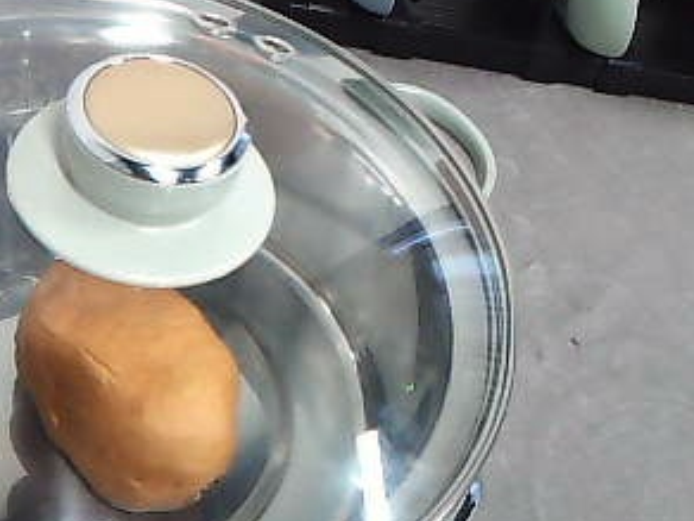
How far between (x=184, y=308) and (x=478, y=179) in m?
0.13

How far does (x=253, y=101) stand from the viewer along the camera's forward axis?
40.0 centimetres

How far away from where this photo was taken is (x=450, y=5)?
2.234 feet

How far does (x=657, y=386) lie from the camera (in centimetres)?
54.1

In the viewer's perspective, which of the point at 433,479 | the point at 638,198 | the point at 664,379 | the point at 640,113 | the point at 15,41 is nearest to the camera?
the point at 433,479

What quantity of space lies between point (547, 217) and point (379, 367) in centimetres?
21.5

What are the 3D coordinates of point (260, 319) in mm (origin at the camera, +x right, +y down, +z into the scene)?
(-36, 25, 450)

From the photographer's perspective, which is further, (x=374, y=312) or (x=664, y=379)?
(x=664, y=379)

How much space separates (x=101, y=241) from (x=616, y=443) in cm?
31.1

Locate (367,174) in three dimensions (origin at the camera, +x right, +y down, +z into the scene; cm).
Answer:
(0.8, -3.2, 40.3)

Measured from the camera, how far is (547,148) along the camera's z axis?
0.64 meters

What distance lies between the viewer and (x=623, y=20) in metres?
0.64

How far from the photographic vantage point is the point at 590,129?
659 mm

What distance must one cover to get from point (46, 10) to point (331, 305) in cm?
15.4

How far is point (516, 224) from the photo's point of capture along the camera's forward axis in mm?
589

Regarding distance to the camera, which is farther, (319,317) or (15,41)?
(319,317)

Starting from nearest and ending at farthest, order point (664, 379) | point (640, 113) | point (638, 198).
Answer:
1. point (664, 379)
2. point (638, 198)
3. point (640, 113)

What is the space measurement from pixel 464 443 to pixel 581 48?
16.16 inches

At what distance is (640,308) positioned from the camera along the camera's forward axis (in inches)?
22.57

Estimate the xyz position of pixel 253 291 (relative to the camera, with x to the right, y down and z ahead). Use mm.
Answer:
(-39, 13, 452)

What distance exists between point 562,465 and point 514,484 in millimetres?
29

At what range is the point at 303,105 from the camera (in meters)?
0.40
